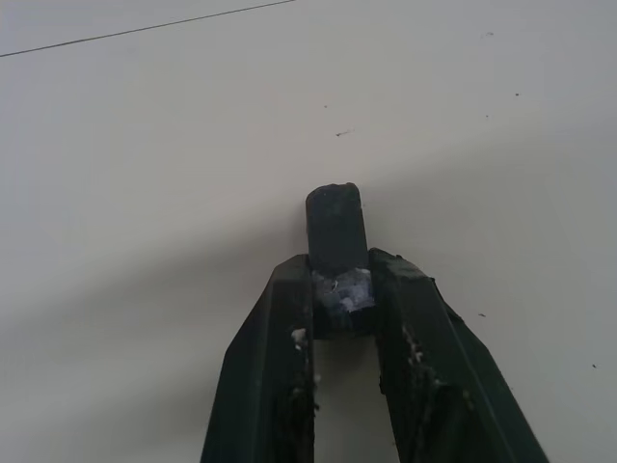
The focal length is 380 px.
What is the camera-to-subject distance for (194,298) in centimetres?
10.2

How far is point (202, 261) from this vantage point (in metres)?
0.11

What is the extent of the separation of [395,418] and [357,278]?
29 mm

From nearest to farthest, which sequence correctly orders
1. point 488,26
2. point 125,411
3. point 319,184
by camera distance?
point 125,411 → point 319,184 → point 488,26

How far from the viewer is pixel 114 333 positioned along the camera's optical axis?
0.325 feet

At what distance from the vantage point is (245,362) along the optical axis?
0.06 metres

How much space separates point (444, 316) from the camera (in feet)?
0.23

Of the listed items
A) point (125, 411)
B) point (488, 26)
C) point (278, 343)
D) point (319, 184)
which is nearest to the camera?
point (278, 343)

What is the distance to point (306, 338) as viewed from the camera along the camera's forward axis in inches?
2.60

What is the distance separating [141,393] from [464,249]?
92mm

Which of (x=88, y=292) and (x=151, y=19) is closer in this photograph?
(x=88, y=292)

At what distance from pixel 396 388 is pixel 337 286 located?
0.92 inches

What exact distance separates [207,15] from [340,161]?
0.294 feet

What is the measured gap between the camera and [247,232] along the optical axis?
0.11 meters

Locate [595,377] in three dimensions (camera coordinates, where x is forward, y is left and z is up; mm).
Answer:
(93, -72, -36)

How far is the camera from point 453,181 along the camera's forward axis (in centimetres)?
11.5

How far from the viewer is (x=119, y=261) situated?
0.353 ft

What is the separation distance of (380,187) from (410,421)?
0.07 metres

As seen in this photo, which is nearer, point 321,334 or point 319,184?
point 321,334

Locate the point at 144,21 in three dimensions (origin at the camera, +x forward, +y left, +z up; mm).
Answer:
(151, 66, 86)

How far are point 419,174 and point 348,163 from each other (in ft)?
0.07

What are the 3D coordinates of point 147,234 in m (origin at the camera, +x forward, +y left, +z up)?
(0.111, 0.047, 0.000)

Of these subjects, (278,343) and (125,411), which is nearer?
(278,343)
